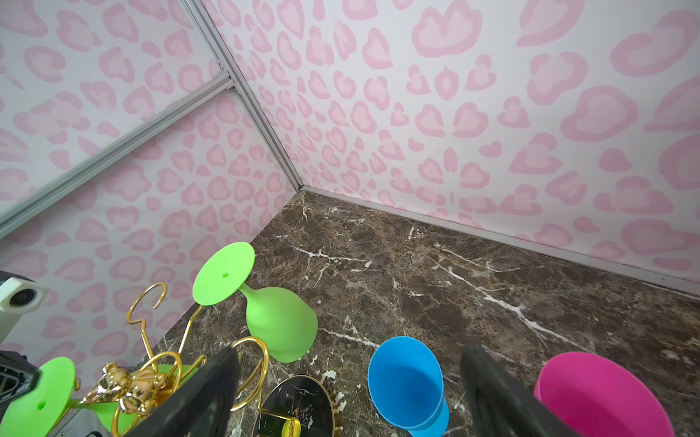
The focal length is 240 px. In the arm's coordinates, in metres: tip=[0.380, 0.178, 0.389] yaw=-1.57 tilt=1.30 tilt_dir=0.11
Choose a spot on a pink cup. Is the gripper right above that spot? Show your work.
Pink cup: at (594, 395)
Where the gripper would land: below the image
Offset right in the image: about 0.174 m
Offset up in the image: about 0.030 m
Image right, in the arm's axes = (cos(yaw), sin(yaw)) = (cos(-1.57), sin(-1.57)) = (0.001, -1.000)
Image up, in the arm's axes = (-sin(yaw), cos(yaw)) = (1.000, 0.001)
Move = offset right * image right + offset up * image up = 0.174 * (0.001, -1.000) + 0.030 * (1.000, 0.001) = (0.030, -0.174) m
Target = tip + move = (0.380, 0.178) + (0.030, -0.174) = (0.410, 0.004) m
Length of the move = sqrt(0.030^2 + (-0.174)^2) = 0.177 m
Lined up (within 0.02 m)? 0.177 >= 0.02, so no
